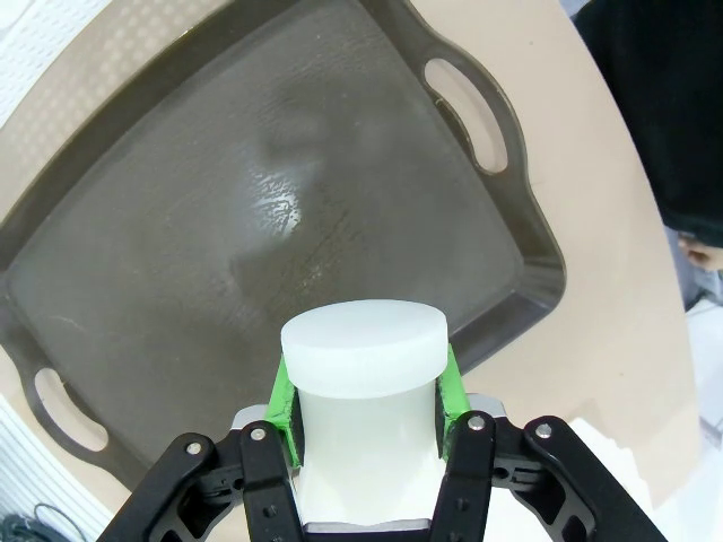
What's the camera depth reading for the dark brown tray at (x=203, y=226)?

approximately 25.1 centimeters

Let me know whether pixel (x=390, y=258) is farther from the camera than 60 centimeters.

nope

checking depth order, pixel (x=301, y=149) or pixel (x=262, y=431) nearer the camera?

pixel (x=262, y=431)

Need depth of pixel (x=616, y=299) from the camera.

approximately 30.0 centimeters

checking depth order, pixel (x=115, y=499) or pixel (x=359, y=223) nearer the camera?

pixel (x=359, y=223)

